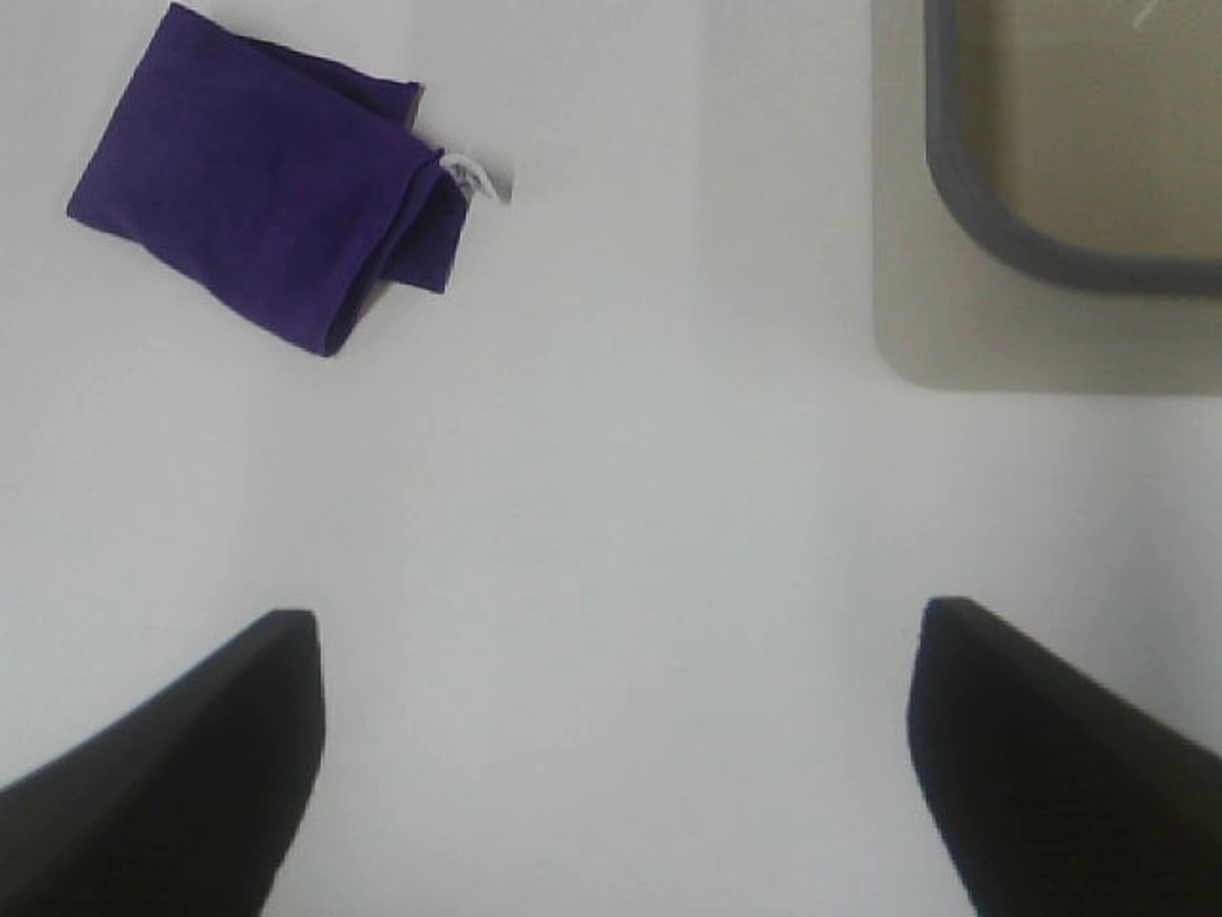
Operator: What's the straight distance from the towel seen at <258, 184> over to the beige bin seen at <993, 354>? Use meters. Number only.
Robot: 0.364
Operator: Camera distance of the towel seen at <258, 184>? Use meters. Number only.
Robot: 0.494
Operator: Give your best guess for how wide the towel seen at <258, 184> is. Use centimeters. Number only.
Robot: 19.5
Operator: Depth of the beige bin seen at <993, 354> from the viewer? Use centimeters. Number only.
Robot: 37.1
